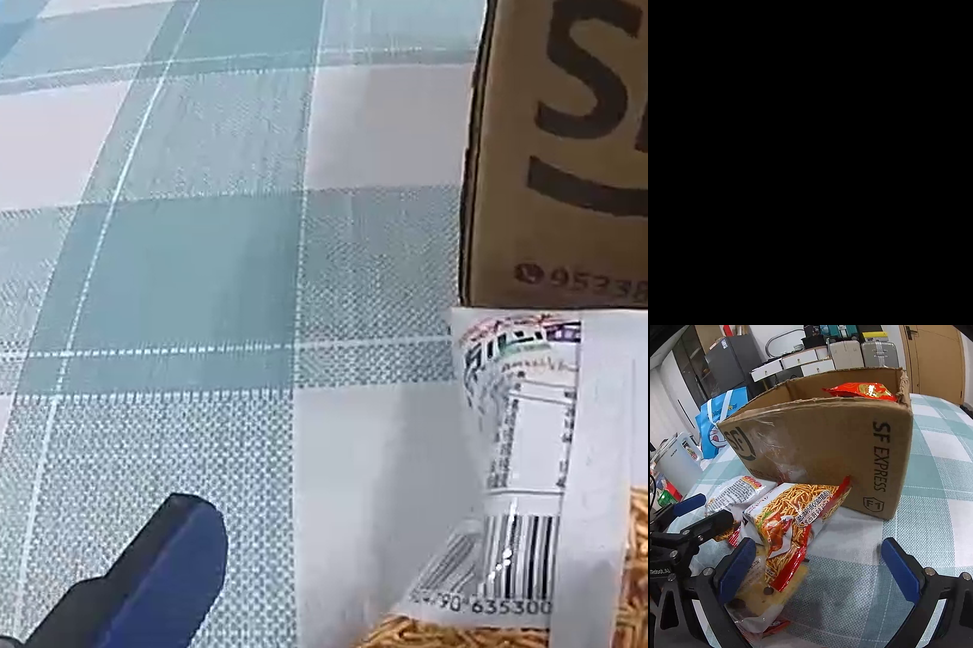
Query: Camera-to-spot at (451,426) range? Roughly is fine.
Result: approximately 8 in
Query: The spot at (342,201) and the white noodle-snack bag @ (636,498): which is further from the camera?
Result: the spot at (342,201)
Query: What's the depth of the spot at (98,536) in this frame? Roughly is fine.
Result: approximately 8 in
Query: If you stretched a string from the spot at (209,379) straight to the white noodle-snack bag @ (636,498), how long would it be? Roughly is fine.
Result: approximately 5 in
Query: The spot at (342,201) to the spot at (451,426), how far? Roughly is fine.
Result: approximately 4 in
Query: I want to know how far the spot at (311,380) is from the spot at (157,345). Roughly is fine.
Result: approximately 2 in
